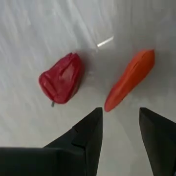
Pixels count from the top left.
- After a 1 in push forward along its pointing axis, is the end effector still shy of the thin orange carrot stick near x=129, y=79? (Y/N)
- N
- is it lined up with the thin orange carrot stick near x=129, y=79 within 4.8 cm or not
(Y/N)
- Y
